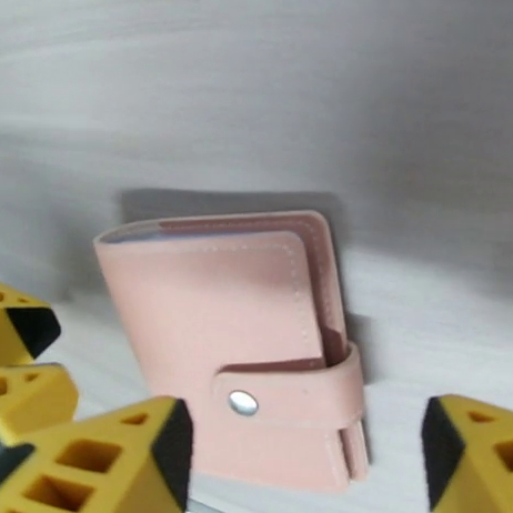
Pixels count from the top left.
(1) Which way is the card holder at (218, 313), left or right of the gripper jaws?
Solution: It's left for the card holder at (218, 313).
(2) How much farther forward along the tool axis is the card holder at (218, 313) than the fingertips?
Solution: Something like 1.6 inches.
